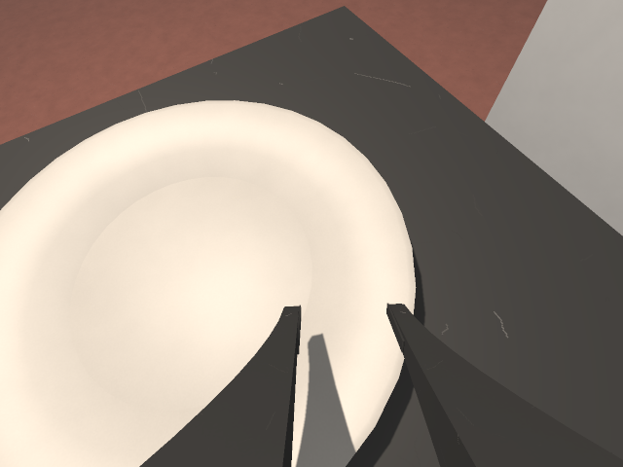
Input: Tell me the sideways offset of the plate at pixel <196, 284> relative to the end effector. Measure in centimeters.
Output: left by 6.9
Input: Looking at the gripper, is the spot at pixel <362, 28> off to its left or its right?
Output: right
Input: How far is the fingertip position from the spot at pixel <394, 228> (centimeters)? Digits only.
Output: 4.7
